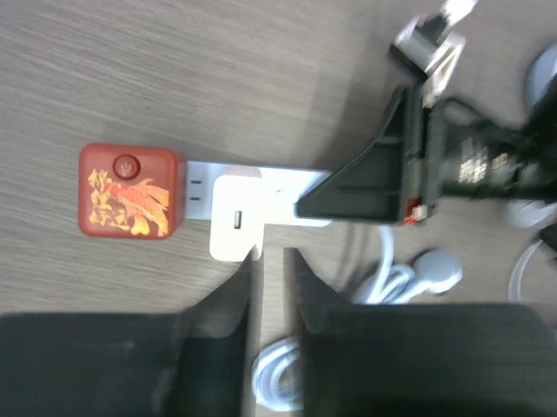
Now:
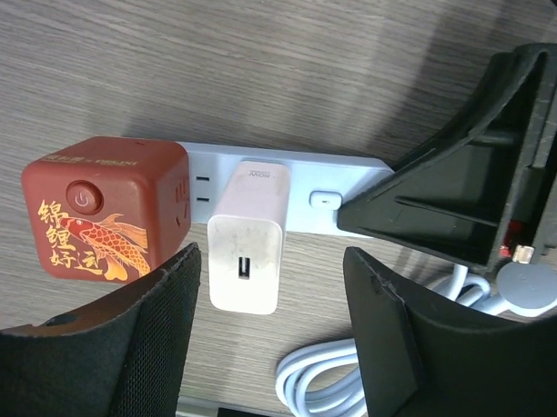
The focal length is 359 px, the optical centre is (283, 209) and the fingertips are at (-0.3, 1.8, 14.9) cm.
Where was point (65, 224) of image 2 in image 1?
[108, 188]
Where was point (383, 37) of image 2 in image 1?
[316, 98]
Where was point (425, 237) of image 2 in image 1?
[358, 217]
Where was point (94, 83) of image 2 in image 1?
[110, 119]
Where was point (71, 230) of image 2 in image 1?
[111, 192]
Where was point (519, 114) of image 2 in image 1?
[400, 127]
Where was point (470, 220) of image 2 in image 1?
[382, 195]
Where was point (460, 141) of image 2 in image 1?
[369, 145]
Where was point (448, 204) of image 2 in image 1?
[369, 188]
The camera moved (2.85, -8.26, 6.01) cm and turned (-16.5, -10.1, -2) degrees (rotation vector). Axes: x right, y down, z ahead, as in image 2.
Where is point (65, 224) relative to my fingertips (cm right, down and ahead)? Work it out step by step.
Same point in image 1: (108, 188)
Lens distortion: small
With the camera's turn undone = (108, 188) rotated by (16.5, 10.1, 2) degrees = (176, 79)
Shift in y = 79 - 224 = -145 px
Pixels from centre = 79 - 209 = -130 px
Depth = (focal length * move down - pixels from centre * move ahead) / shift = (359 * (-8.26) - (-130) * 6.01) / (-145) = (-2965.34 - (-781.3)) / (-145) = -2184.04 / (-145) = 15.1 cm
Right of the camera = (x - centre x) * depth / focal length = (65 - 283) * 15.1 / 359 = -9.2 cm
Down from the camera = (y - centre y) * depth / focal length = (224 - 209) * 15.1 / 359 = 0.6 cm
From the fingertips = (right, down, depth) - fingertips = (-9.2, 0.6, 15.1) - (-0.3, 1.8, 14.9) = (-8.9, -1.2, 0.2) cm
Is that point where the fingertips would close? no
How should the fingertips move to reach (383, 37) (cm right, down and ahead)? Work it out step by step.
Same point in image 1: (316, 98)
Lens distortion: small
With the camera's turn undone = (316, 98) rotated by (16.5, 10.1, 2) degrees = (399, -35)
Shift in y = -35 - 37 = -72 px
Pixels from centre = -35 - 209 = -244 px
Depth = (focal length * move down - pixels from centre * move ahead) / shift = (359 * (-8.26) - (-244) * 6.01) / (-72) = (-2965.34 - (-1466.44)) / (-72) = -1498.9 / (-72) = 20.8 cm
Right of the camera ≈ 5.9 cm
Down from the camera ≈ -10.1 cm
From the fingertips = (right, down, depth) - fingertips = (5.9, -10.1, 20.8) - (-0.3, 1.8, 14.9) = (6.2, -11.9, 5.9) cm
Is that point where the fingertips would close? no
